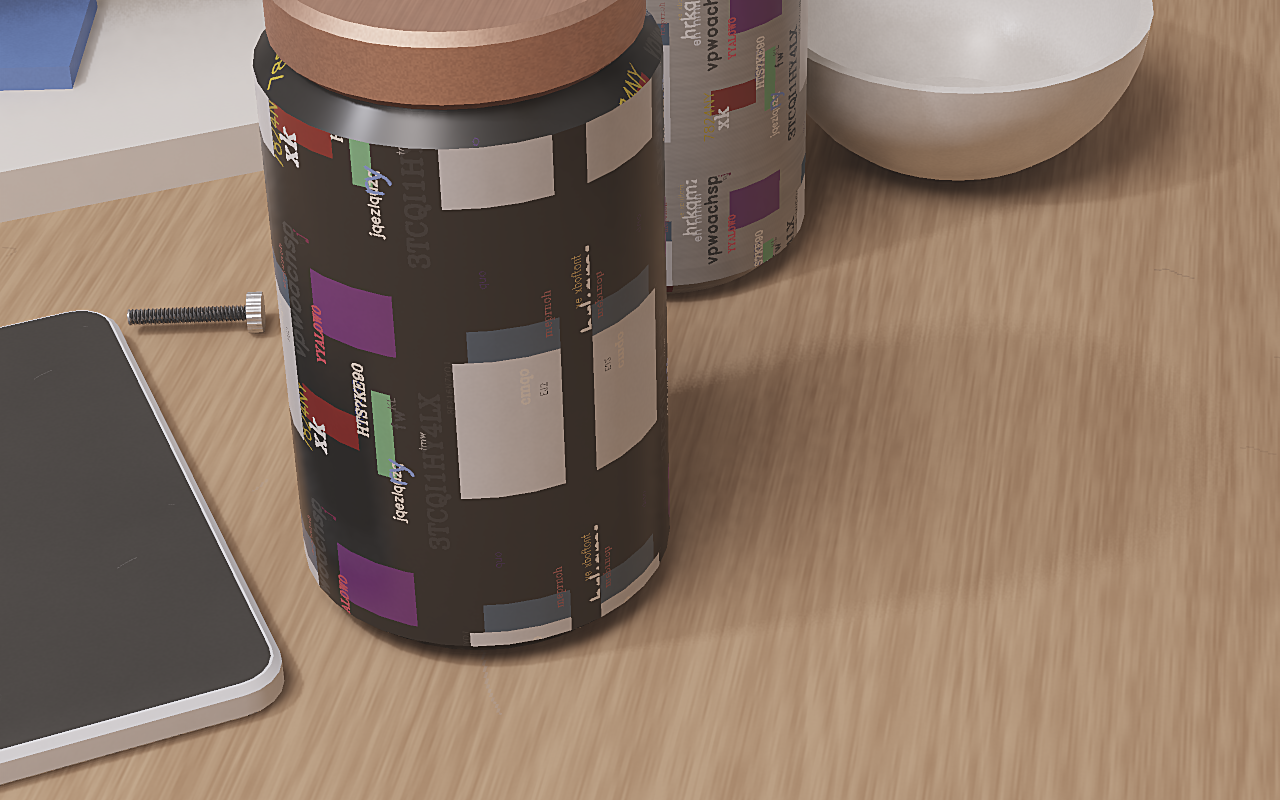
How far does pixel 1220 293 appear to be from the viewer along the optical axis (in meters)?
0.657

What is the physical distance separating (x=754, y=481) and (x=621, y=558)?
0.192 ft

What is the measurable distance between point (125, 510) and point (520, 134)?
0.479 feet

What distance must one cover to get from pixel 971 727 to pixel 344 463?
12.9 cm

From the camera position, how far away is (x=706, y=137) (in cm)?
63.2

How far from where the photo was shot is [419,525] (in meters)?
0.531

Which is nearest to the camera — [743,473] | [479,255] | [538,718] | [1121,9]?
[479,255]

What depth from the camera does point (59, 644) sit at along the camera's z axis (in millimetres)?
545

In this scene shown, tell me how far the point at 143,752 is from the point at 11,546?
64 mm

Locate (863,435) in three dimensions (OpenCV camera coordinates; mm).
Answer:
(49, 8, 613)

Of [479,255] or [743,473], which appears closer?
[479,255]

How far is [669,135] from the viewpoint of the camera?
63.0 cm

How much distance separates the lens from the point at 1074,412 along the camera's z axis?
0.618 m

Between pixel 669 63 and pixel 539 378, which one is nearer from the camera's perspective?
pixel 539 378

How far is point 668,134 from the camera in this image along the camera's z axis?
63.0cm

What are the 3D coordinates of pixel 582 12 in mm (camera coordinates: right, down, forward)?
(-10, -67, 483)

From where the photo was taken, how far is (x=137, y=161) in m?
0.698

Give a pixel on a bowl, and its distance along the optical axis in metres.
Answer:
(970, 59), 0.739 metres
